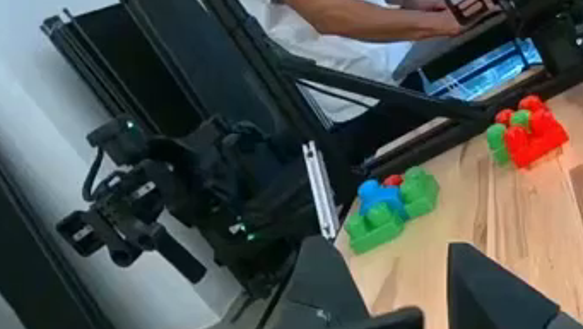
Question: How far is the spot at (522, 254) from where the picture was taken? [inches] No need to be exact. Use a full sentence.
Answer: The camera sees the spot at (522, 254) at a depth of 17 inches.

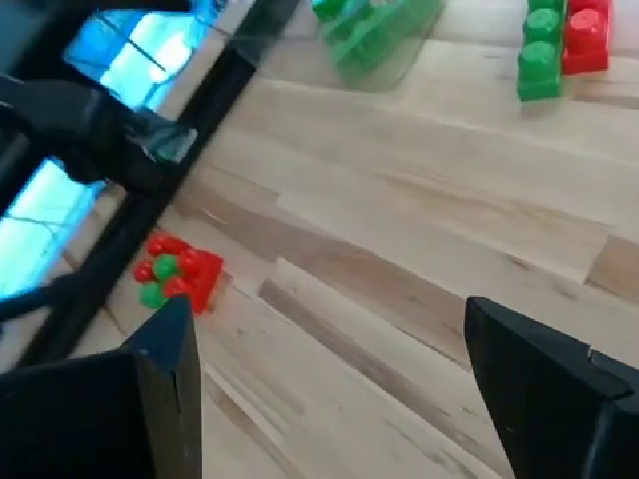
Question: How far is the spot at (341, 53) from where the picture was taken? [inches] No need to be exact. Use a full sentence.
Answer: The camera sees the spot at (341, 53) at a depth of 17 inches.

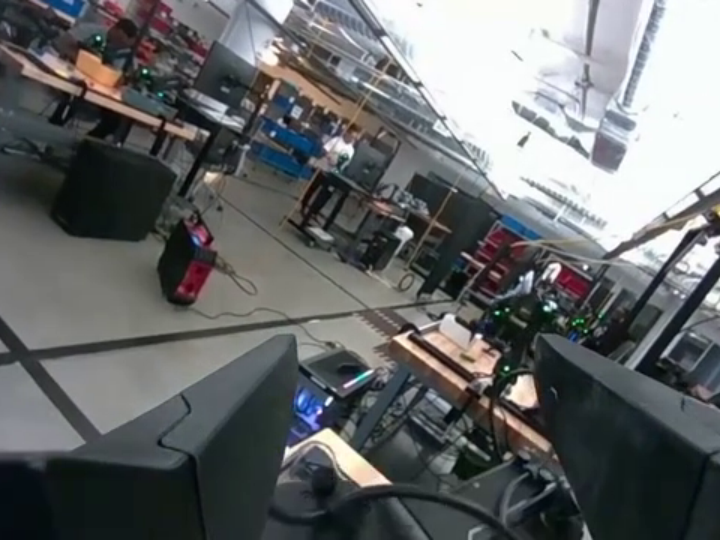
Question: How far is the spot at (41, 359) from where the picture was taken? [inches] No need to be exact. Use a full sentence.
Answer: The camera sees the spot at (41, 359) at a depth of 80 inches.

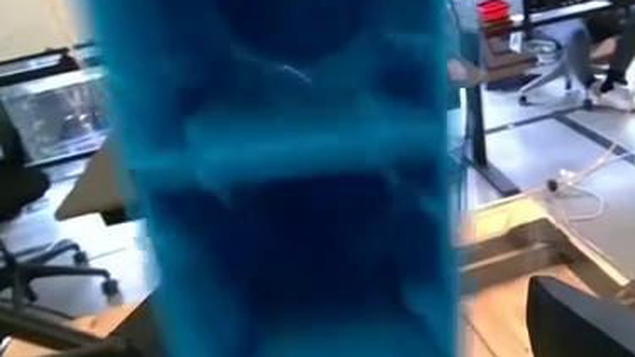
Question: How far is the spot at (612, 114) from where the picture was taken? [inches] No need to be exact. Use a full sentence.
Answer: The camera sees the spot at (612, 114) at a depth of 114 inches.

